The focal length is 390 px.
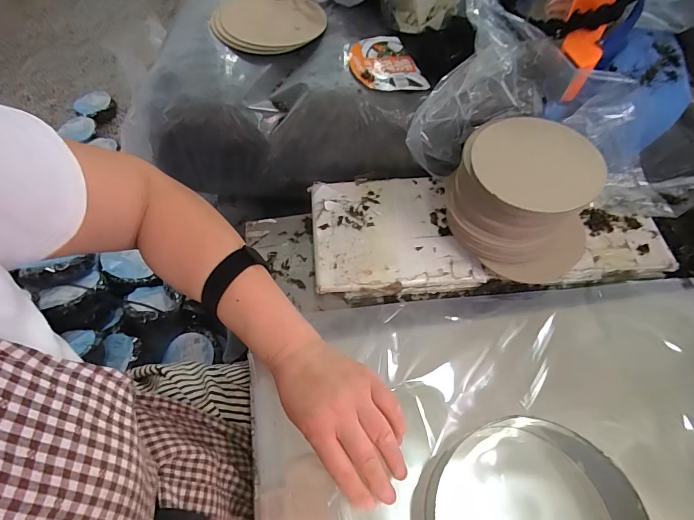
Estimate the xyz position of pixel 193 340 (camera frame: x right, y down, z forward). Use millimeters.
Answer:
(-382, 201, 941)

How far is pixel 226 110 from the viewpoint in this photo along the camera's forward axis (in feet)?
1.710

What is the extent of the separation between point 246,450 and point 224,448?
2.8cm

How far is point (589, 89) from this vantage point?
0.500 meters

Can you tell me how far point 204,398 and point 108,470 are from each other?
26.5 centimetres

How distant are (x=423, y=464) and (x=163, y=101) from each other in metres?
0.547

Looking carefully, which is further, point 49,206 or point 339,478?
point 339,478

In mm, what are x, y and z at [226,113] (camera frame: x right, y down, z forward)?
(-163, -196, 522)

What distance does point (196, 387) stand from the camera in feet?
1.531

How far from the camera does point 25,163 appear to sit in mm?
231

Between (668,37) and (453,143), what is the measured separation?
0.341 m

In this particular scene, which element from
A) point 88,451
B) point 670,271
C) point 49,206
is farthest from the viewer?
point 670,271

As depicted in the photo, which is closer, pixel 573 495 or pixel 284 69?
pixel 573 495

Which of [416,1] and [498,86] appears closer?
[498,86]

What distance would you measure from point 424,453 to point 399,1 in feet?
1.966

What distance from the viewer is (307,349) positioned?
0.362m

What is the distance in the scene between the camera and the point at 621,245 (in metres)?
0.523

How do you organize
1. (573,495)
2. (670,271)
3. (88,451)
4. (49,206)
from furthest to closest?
(670,271), (573,495), (49,206), (88,451)

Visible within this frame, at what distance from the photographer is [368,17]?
0.617 metres

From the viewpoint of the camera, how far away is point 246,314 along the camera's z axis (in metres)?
0.363

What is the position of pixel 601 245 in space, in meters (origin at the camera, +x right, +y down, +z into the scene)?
(0.332, -0.018, 0.521)

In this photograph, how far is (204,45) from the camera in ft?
1.821

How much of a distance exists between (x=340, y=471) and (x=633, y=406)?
15.06 inches
